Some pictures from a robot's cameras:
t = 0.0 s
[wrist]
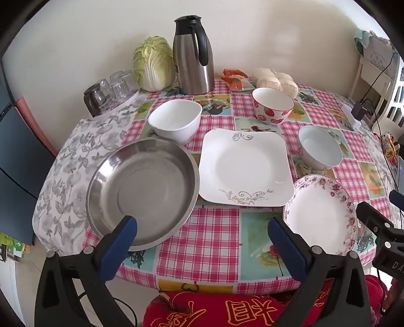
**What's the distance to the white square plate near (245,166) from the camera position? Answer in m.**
0.290 m

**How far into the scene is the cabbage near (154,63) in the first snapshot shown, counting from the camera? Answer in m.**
0.388 m

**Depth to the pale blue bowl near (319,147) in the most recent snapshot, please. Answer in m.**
0.273 m

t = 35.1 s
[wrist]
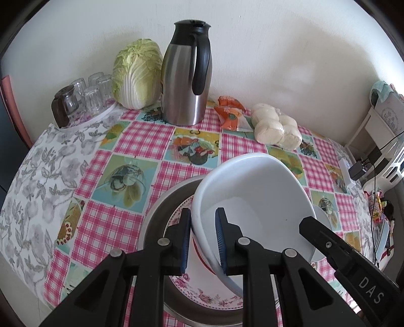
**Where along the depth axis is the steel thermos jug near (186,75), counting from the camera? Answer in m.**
0.292 m

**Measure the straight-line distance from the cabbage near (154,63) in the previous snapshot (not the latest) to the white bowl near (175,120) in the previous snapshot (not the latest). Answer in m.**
0.236 m

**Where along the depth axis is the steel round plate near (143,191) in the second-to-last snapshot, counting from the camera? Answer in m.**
0.289 m

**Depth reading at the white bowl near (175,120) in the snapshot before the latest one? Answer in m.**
0.377 m

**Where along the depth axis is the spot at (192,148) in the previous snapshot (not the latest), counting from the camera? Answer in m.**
0.336 m

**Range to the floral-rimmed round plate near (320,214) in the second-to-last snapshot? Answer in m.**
0.220 m

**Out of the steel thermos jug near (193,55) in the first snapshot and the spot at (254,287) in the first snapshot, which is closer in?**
the spot at (254,287) in the first snapshot

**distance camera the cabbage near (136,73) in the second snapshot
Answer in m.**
0.299 m

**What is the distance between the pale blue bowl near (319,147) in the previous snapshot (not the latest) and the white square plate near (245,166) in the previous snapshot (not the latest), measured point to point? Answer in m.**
0.189 m

